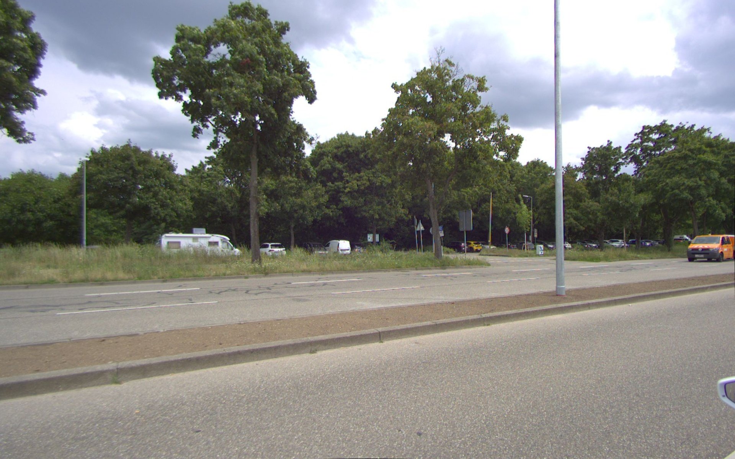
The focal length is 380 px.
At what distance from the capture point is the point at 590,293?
27.0 ft

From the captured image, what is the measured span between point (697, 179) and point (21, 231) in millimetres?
62576

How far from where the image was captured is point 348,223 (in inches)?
1869

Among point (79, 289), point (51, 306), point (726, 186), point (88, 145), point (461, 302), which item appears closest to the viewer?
point (461, 302)

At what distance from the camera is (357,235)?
1931 inches

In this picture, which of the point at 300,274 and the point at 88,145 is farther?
the point at 88,145

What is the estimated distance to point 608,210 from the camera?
34992mm

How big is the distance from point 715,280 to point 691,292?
2.68m

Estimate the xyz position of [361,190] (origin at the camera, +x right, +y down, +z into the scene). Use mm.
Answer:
(-1085, -4935, 46151)

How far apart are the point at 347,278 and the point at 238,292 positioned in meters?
4.61

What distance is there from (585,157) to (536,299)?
50014 mm

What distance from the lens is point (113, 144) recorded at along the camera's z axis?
29547mm

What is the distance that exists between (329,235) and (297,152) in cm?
2654

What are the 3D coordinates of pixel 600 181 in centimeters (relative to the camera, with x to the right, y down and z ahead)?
(3033, -640, 4961)

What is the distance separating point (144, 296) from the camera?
9120 millimetres

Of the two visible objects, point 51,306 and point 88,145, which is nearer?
point 51,306

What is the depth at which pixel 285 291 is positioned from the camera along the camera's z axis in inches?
393

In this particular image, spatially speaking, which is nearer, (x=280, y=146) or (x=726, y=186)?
(x=280, y=146)

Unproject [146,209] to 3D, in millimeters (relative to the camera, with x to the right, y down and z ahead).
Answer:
(-21759, -2145, 36631)

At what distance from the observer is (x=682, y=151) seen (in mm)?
37030

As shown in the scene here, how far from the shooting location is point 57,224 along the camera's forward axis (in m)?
32.9

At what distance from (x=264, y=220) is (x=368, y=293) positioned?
41276 millimetres

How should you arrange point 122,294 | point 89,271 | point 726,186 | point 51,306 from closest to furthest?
point 51,306
point 122,294
point 89,271
point 726,186
